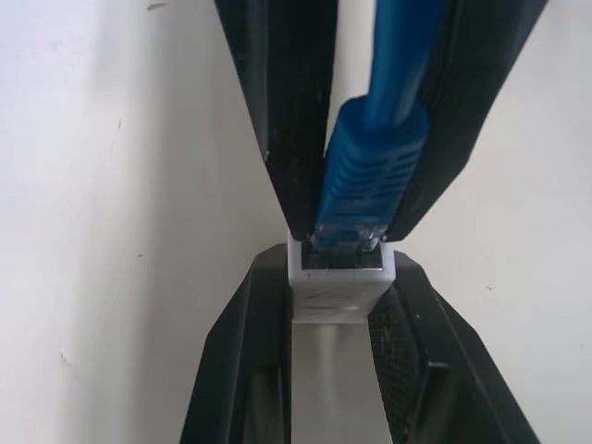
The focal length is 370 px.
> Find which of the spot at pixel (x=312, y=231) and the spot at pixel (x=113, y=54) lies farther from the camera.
the spot at pixel (x=113, y=54)
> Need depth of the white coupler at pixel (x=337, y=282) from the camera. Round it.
7 cm
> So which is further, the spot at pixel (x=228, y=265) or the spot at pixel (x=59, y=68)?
the spot at pixel (x=59, y=68)
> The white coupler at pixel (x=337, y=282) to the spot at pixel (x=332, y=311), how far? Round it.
2 cm
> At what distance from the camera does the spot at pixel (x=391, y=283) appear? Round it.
7 cm
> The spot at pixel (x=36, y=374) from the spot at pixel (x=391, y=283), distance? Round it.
9 cm
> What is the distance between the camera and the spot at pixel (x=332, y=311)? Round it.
9 cm
